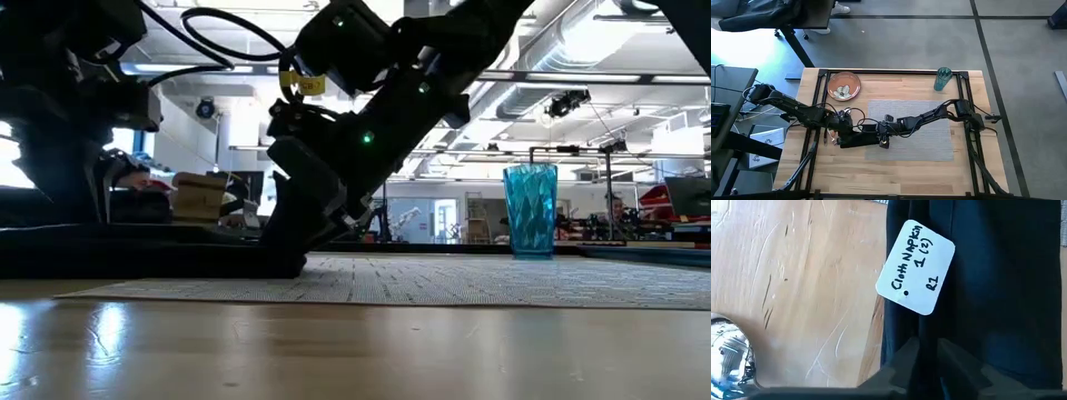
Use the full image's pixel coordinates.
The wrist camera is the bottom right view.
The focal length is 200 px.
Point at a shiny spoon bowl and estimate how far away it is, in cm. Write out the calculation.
Position in the image: (729, 361)
Edge pixels: (735, 324), (735, 399)
Size in pixels = 399 - 324 = 75 px
Actual size: about 4.8 cm
Depth = focal length * actual size / size in pixels = 200 * 4.8 / 75 = 12.8 cm
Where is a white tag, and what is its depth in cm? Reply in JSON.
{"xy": [916, 268], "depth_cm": 11.6}
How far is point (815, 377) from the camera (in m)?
0.137
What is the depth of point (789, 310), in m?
0.138
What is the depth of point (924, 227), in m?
0.120
